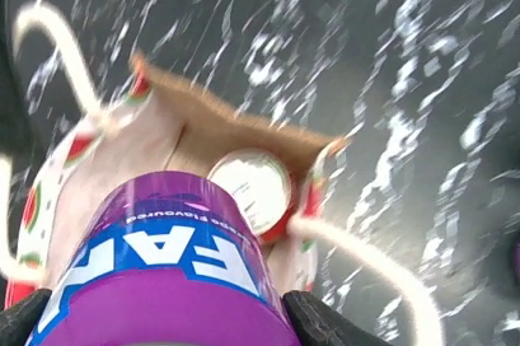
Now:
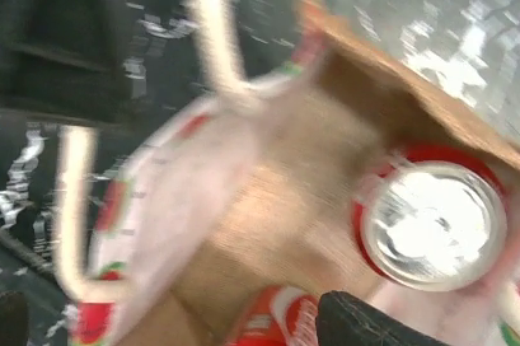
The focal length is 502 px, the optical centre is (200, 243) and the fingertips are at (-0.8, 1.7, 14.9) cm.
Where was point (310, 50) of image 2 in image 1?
[141, 86]
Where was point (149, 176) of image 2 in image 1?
[52, 187]
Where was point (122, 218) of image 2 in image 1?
[36, 220]
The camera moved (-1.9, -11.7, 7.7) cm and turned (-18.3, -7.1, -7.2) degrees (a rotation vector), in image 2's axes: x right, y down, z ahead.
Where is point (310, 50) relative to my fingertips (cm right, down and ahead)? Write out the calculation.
Same point in image 1: (141, 86)
Lens distortion: small
Without the rotation = (141, 86) rotated by (18.3, 7.1, 7.2) degrees = (234, -119)
Shift in y = -119 - 50 = -169 px
Pixels from centre = -119 - 243 = -362 px
Depth = (focal length * move down - pixels from centre * move ahead) / shift = (502 * (-11.7) - (-362) * 7.7) / (-169) = (-5873.4 - (-2787.4)) / (-169) = -3086 / (-169) = 18.3 cm
Right of the camera = (x - centre x) * depth / focal length = (310 - 200) * 18.3 / 502 = 4.0 cm
Down from the camera = (y - centre y) * depth / focal length = (50 - 243) * 18.3 / 502 = -7.0 cm
Offset = (right, down, depth) - fingertips = (4.0, -7.0, 18.3) - (-0.8, 1.7, 14.9) = (4.8, -8.7, 3.4) cm
If I closed now, would that point be between the fingertips? no
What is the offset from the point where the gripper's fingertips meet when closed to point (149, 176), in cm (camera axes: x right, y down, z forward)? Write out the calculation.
Same point in image 1: (52, 187)
Lens distortion: small
Without the rotation = (52, 187) rotated by (18.3, 7.1, 7.2) degrees = (126, 1)
Shift in y = 1 - 176 = -175 px
Pixels from centre = 1 - 243 = -242 px
Depth = (focal length * move down - pixels from centre * move ahead) / shift = (502 * (-11.7) - (-242) * 7.7) / (-175) = (-5873.4 - (-1863.4)) / (-175) = -4010 / (-175) = 22.9 cm
Right of the camera = (x - centre x) * depth / focal length = (149 - 200) * 22.9 / 502 = -2.3 cm
Down from the camera = (y - centre y) * depth / focal length = (176 - 243) * 22.9 / 502 = -3.1 cm
Offset = (right, down, depth) - fingertips = (-2.3, -3.1, 22.9) - (-0.8, 1.7, 14.9) = (-1.5, -4.8, 8.0) cm
If I closed now, would that point be between the fingertips? no
